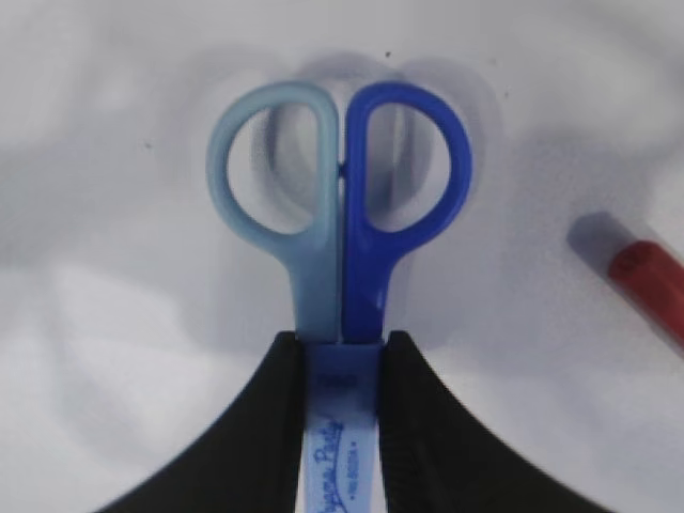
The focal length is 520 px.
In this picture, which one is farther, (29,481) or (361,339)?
(29,481)

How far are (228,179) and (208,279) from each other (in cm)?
2.4

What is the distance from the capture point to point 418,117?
106mm

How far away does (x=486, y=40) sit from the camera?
103mm

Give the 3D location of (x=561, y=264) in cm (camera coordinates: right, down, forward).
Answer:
(4.8, 0.6, 11.5)

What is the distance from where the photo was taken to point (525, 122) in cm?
10.7

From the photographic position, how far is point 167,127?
0.11 meters

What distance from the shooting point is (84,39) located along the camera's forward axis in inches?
4.06

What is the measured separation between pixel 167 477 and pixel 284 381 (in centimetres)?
2.9

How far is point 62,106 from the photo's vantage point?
0.11 metres

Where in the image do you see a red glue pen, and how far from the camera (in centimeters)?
(641,278), 10.7 centimeters

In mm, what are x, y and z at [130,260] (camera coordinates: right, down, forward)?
(-47, 5, 116)

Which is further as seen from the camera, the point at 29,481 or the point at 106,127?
the point at 29,481

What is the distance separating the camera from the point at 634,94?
0.10 meters

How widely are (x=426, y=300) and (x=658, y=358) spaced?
55mm

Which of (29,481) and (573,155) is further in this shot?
(29,481)

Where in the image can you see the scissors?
[340, 204]

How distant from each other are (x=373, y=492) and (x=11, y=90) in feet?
0.40

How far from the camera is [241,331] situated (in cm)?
12.1
